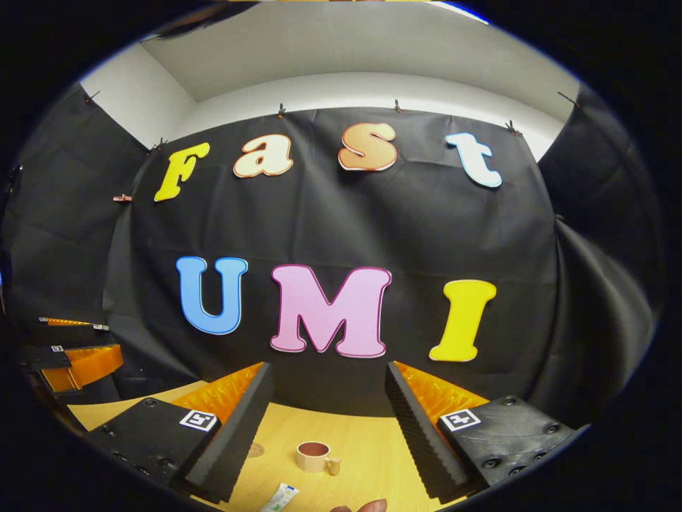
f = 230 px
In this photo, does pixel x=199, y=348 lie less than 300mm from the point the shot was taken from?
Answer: no
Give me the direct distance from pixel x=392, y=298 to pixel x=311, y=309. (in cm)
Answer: Best guess: 25.2cm.
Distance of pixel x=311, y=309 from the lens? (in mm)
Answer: Maybe 679mm.
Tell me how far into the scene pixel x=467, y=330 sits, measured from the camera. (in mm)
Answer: That's 632mm.
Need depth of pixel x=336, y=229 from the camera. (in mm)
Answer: 711mm, roughly.
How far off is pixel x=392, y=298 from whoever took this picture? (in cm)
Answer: Estimated at 67.3cm.
